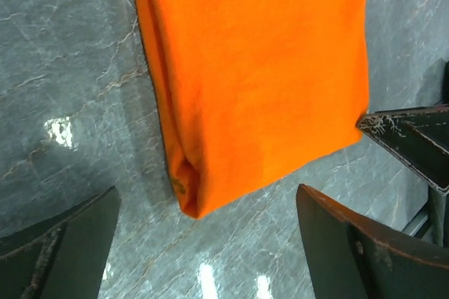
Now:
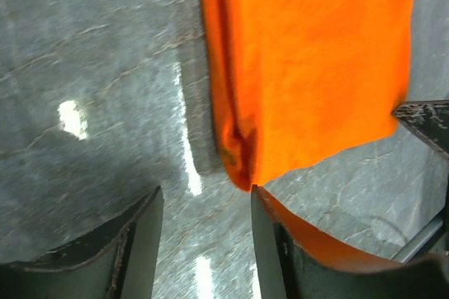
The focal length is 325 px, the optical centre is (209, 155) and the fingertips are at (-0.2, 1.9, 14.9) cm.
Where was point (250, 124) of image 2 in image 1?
[195, 154]
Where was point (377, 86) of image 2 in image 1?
[336, 97]
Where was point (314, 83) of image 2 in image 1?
[269, 104]
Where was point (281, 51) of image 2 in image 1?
[230, 78]
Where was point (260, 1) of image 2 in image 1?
[200, 33]
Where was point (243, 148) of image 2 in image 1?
[192, 176]
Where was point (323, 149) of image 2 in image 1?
[284, 165]
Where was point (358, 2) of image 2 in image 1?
[305, 21]
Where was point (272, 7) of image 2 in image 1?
[215, 38]
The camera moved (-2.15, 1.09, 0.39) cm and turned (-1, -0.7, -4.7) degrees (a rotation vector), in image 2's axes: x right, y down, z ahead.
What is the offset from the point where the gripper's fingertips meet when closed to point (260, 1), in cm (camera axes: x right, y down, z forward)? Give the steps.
Match in image 1: (200, 33)
Lens distortion: small
With the camera's turn undone = (200, 33) rotated by (1, 0.7, 4.7) degrees = (214, 26)
Parallax in x = 214 - 260 = -46 px
Pixels from centre = 214 - 209 = 5 px
Depth = (focal length * move right - pixels from centre * move ahead) / parallax = (325 * (-2.15) - 5 * 0.39) / (-46) = (-698.75 - 1.95) / (-46) = -700.7 / (-46) = 15.2 cm
Right of the camera = (x - centre x) * depth / focal length = (260 - 209) * 15.2 / 325 = 2.4 cm
Down from the camera = (y - centre y) * depth / focal length = (1 - 155) * 15.2 / 325 = -7.2 cm
Offset = (right, down, depth) - fingertips = (2.4, -7.2, 15.2) - (-0.2, 1.9, 14.9) = (2.6, -9.1, 0.3) cm
Between the fingers? no
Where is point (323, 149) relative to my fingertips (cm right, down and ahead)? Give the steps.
Match in image 1: (284, 165)
Lens distortion: small
With the camera's turn undone = (284, 165) rotated by (1, 0.7, 4.7) degrees = (287, 166)
Parallax in x = 287 - 323 = -36 px
Pixels from centre = 287 - 209 = 78 px
Depth = (focal length * move right - pixels from centre * move ahead) / parallax = (325 * (-2.15) - 78 * 0.39) / (-36) = (-698.75 - 30.42) / (-36) = -729.17 / (-36) = 20.3 cm
Right of the camera = (x - centre x) * depth / focal length = (323 - 209) * 20.3 / 325 = 7.1 cm
Down from the camera = (y - centre y) * depth / focal length = (149 - 155) * 20.3 / 325 = -0.4 cm
Offset = (right, down, depth) - fingertips = (7.1, -0.4, 20.3) - (-0.2, 1.9, 14.9) = (7.3, -2.3, 5.4) cm
Between the fingers? no
